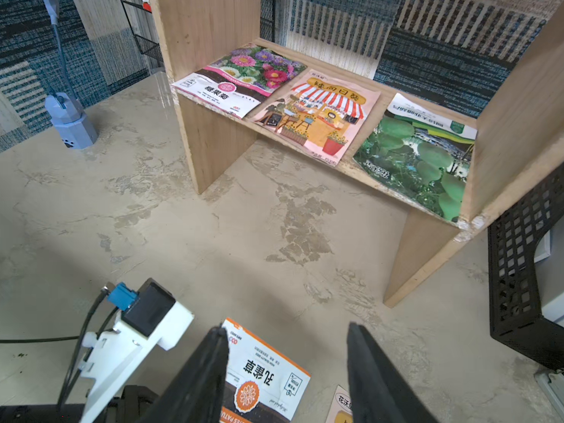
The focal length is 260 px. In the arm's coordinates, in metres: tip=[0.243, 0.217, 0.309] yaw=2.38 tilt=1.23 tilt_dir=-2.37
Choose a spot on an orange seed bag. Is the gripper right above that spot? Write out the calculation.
Orange seed bag: at (262, 377)
Going straight down, the gripper lands at: (264, 413)
Gap right in the picture ~ -0.004 m
Gap up in the picture ~ 0.024 m
Picture right, in the arm's axes = (cos(yaw), sin(yaw)) = (cos(2.38), sin(2.38)) = (-0.724, 0.690)
Picture up, in the arm's axes = (-sin(yaw), cos(yaw)) = (-0.690, -0.724)
Move = gap right * picture right + gap up * picture up = -0.004 * (-0.724, 0.690) + 0.024 * (-0.690, -0.724) = (-0.014, -0.020) m
Goal = tip + move = (0.243, 0.217) + (-0.014, -0.020) = (0.229, 0.197) m
Distance to move = sqrt((-0.014)**2 + (-0.020)**2) = 0.024 m
Lined up (within 0.02 m)? 0.024 >= 0.02, so no
